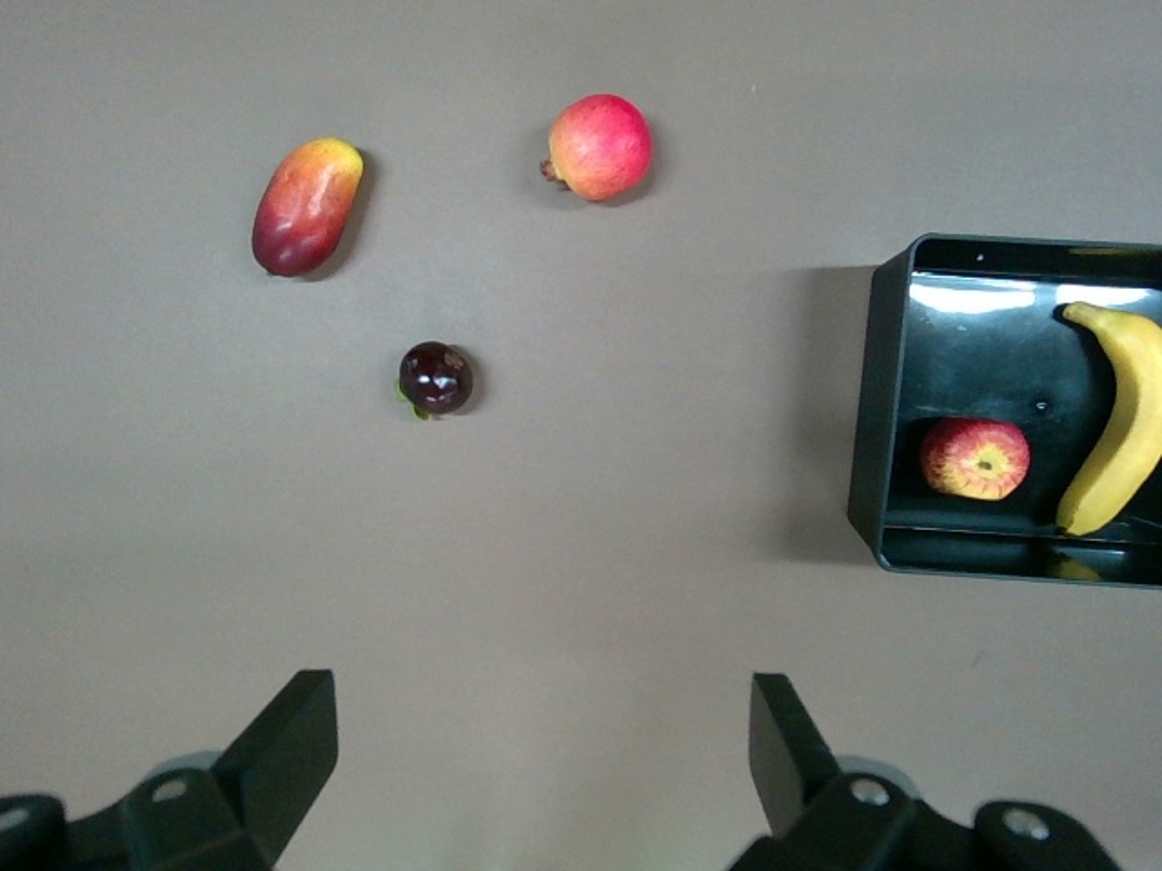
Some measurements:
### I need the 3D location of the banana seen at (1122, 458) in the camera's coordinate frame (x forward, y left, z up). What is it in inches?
(21.6, -16.6, -0.5)

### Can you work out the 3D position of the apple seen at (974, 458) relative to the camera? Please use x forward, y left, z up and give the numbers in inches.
(21.0, -11.6, -0.4)

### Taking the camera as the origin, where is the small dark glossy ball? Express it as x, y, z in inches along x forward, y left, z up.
(22.3, 4.9, 2.3)

